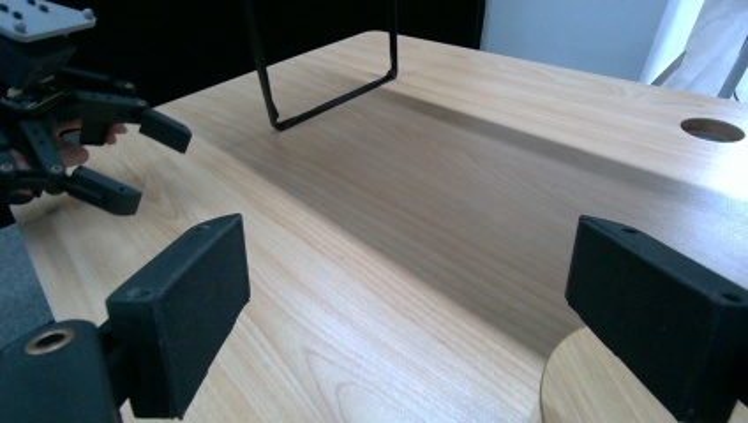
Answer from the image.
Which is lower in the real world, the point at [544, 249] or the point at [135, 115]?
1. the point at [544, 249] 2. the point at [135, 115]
1
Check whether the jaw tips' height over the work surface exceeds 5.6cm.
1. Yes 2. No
1
